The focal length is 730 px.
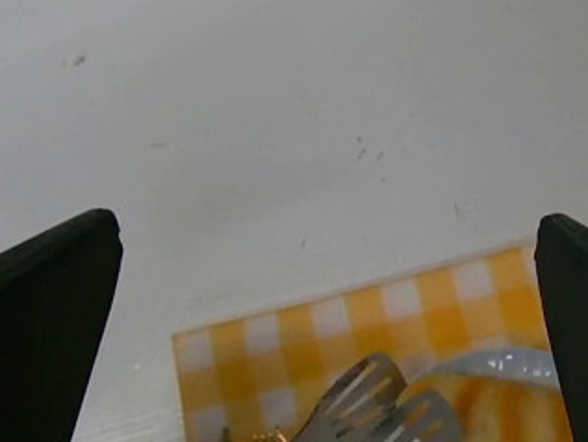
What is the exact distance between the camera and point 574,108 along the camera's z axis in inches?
20.25

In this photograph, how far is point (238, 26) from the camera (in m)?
0.609

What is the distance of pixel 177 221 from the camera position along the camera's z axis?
58.1 centimetres

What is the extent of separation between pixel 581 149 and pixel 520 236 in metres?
0.078

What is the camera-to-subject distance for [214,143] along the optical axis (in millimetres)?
589

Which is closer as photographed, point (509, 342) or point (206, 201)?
point (509, 342)

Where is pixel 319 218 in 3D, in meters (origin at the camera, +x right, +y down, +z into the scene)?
(0.020, -0.003, 0.549)

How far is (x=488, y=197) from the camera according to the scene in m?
0.517

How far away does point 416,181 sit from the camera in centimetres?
53.5

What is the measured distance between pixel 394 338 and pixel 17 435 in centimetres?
40.2

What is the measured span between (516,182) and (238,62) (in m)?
0.247

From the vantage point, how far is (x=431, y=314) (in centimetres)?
49.5

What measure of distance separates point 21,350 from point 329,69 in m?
0.486

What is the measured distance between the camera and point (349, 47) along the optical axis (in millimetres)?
576

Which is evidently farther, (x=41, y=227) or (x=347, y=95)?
(x=41, y=227)

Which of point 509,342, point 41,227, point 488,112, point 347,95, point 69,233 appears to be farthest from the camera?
point 41,227

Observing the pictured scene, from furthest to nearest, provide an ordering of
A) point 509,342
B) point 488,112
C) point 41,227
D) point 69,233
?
point 41,227
point 488,112
point 509,342
point 69,233

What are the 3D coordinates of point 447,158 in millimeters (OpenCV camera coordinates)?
(114, -46, 532)

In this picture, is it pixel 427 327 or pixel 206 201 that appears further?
pixel 206 201

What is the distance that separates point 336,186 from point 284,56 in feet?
0.398

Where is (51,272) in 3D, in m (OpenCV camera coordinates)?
(-0.040, 0.008, 0.124)

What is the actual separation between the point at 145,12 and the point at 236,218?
213 millimetres

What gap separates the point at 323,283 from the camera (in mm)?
537
